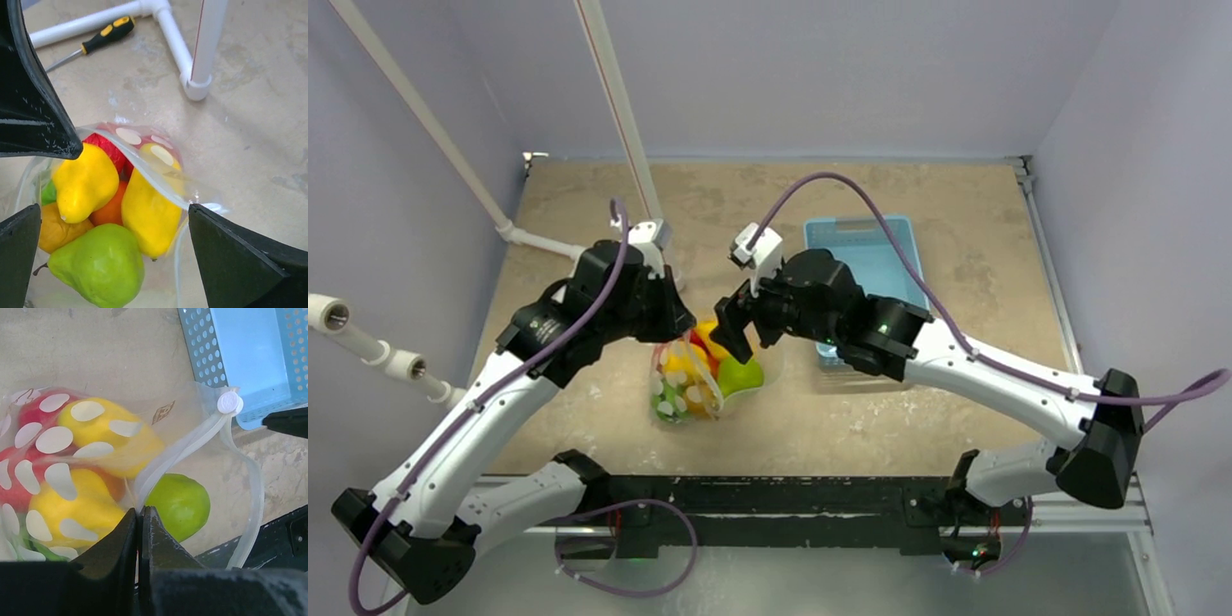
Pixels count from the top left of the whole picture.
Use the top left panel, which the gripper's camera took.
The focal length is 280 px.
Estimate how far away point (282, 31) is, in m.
0.460
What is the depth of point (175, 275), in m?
0.362
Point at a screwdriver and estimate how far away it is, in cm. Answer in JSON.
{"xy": [101, 40], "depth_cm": 48.1}
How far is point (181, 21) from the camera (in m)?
0.495
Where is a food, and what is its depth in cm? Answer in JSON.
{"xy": [88, 180], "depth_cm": 27.3}
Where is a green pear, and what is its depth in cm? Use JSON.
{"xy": [97, 267], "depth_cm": 23.6}
